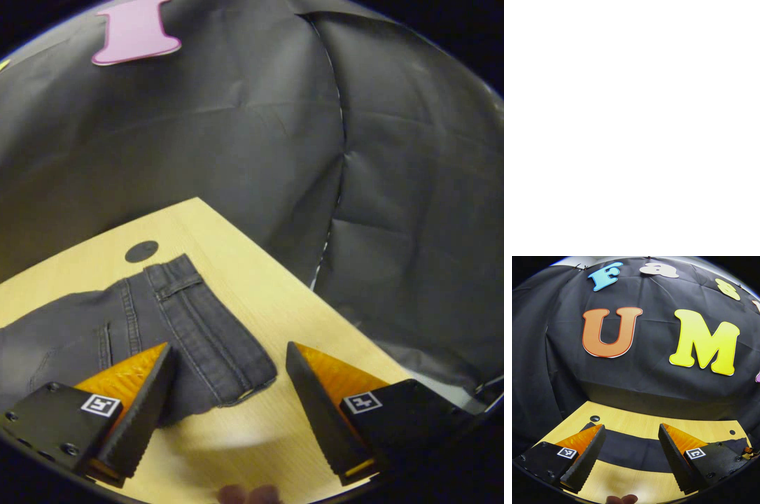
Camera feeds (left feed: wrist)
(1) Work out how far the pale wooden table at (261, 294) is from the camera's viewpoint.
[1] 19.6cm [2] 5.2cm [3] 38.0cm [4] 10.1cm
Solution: 1
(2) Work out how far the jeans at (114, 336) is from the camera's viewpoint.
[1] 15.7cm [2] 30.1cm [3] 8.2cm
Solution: 1
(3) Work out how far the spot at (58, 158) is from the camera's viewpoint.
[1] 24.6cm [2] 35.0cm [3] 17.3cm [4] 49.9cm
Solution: 1
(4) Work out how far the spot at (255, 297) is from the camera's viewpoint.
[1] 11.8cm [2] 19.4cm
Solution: 2
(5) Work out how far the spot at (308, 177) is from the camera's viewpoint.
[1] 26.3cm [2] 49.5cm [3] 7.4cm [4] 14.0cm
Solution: 2
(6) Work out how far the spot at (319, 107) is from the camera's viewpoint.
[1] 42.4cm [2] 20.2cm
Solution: 1
